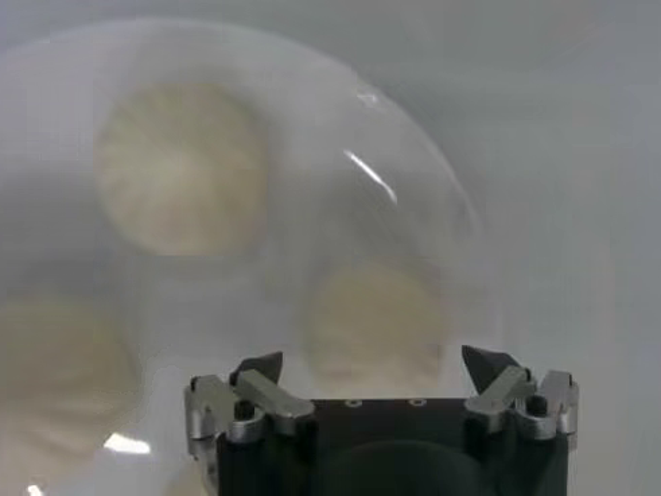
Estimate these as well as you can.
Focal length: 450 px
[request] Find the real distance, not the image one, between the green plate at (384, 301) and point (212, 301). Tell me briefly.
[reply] I don't see a green plate.
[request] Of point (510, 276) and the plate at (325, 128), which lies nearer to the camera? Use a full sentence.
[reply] Between point (510, 276) and the plate at (325, 128), the one more in the foreground is the plate at (325, 128).
